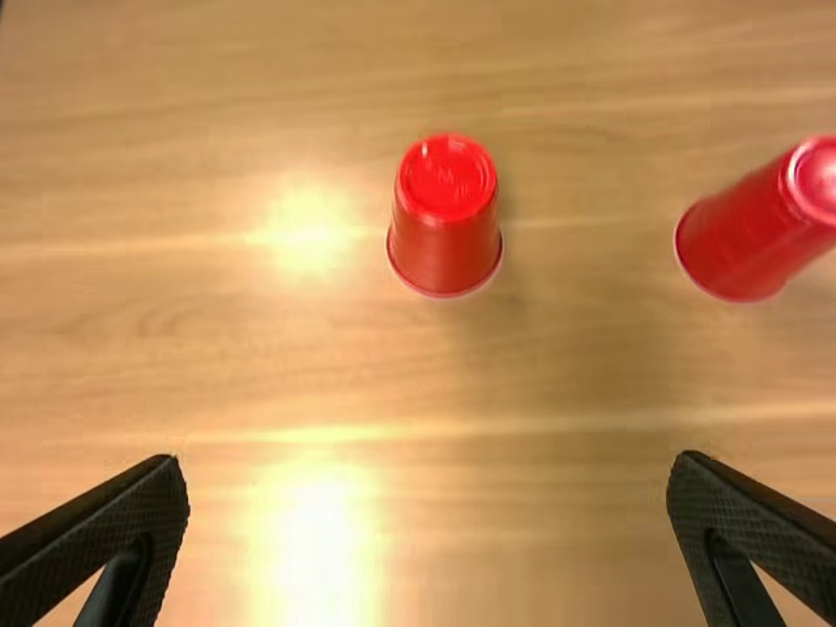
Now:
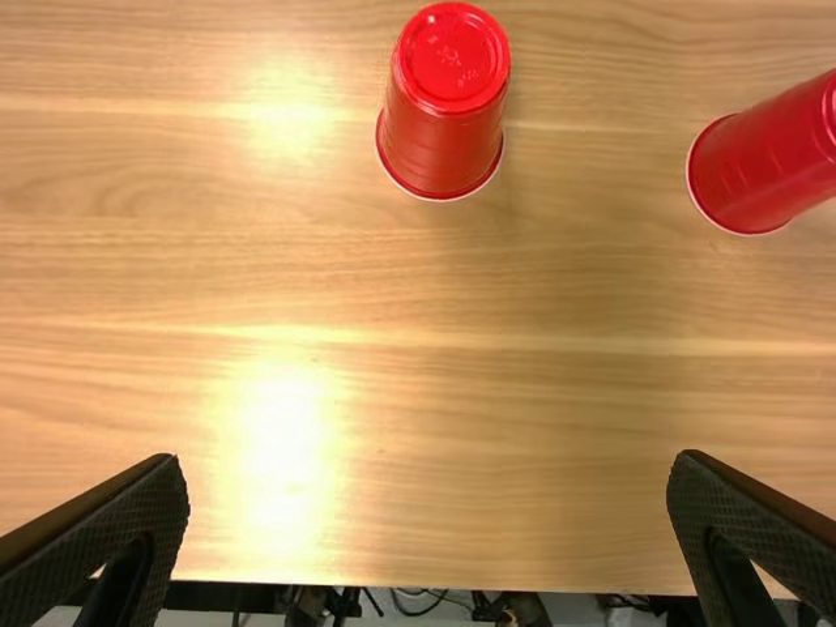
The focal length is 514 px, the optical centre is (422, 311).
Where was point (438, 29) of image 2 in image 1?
[431, 156]
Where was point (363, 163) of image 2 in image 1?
[378, 272]
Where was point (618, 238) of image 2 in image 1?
[621, 317]
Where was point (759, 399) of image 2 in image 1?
[790, 463]
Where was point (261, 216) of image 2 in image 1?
[287, 327]
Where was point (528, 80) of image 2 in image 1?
[519, 186]
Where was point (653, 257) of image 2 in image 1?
[657, 332]
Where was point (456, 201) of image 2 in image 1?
[465, 298]
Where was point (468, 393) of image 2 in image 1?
[494, 481]
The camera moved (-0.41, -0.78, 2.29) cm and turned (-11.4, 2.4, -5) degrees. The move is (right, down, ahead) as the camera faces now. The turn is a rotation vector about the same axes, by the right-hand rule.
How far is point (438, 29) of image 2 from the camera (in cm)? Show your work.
Same point in image 1: (431, 156)
Lens distortion: small
Corrected for the turn = (431, 156) rotated by (11.4, -2.4, 5) degrees = (429, 36)
Shift in x = 429 - 438 = -9 px, too small to triangulate
Depth by eye ~ 26.8 cm
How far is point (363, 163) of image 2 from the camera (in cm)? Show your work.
Same point in image 1: (378, 272)
Lens distortion: small
Corrected for the turn = (378, 272) rotated by (11.4, -2.4, 5) degrees = (362, 161)
Shift in y = 161 - 163 = -2 px, too small to triangulate
Depth by eye ~ 37.8 cm
